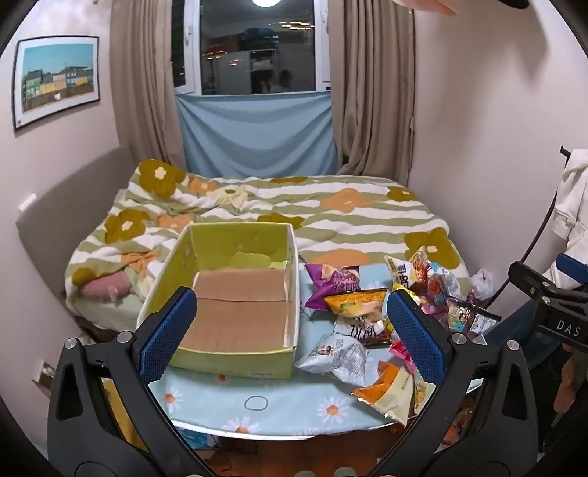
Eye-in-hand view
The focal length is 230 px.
Tell me how much more distant the open cardboard box at [235, 319] is than the small table at [257, 403].
A: 14.3 cm B: 7.3 cm
=> A
camera to point [128, 176] longer than camera to point [248, 335]?
A: Yes B: No
=> A
Distance of the bed at [330, 209] from the lens?
A: 76.5 cm B: 114.1 cm
=> B
